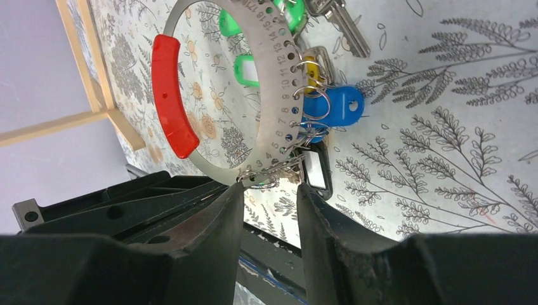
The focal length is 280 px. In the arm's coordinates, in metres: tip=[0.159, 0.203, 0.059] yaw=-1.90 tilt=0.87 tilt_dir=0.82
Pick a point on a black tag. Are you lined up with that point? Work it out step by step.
Black tag: pixel (316, 171)
Spot straight below the gripper: (332, 152)
Error right in the picture: about -0.009 m
Error up in the picture: about -0.019 m
Picture right, in the arm's axes = (cos(yaw), sin(yaw)) = (cos(-1.90), sin(-1.90)) = (-0.323, -0.946)
Picture up, in the arm's axes = (-sin(yaw), cos(yaw)) = (0.946, -0.323)
Move = error right * picture right + error up * picture up = -0.009 * (-0.323, -0.946) + (-0.019) * (0.946, -0.323) = (-0.015, 0.015) m
Target = tip + move = (0.159, 0.203) + (-0.015, 0.015) = (0.144, 0.218) m
Distance to move = sqrt((-0.015)^2 + 0.015^2) = 0.021 m
Lined up (within 0.02 m)? 0.021 >= 0.02, so no
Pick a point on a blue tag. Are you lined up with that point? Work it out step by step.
Blue tag: pixel (339, 105)
Spot straight below the gripper: (332, 152)
Error right in the picture: about 0.008 m
Error up in the picture: about 0.039 m
Picture right, in the arm's axes = (cos(yaw), sin(yaw)) = (cos(-1.90), sin(-1.90)) = (-0.323, -0.946)
Picture up, in the arm's axes = (-sin(yaw), cos(yaw)) = (0.946, -0.323)
Move = error right * picture right + error up * picture up = 0.008 * (-0.323, -0.946) + 0.039 * (0.946, -0.323) = (0.034, -0.020) m
Target = tip + move = (0.159, 0.203) + (0.034, -0.020) = (0.193, 0.183) m
Distance to move = sqrt(0.034^2 + (-0.020)^2) = 0.039 m
Lined up (within 0.02 m)? 0.039 >= 0.02, so no
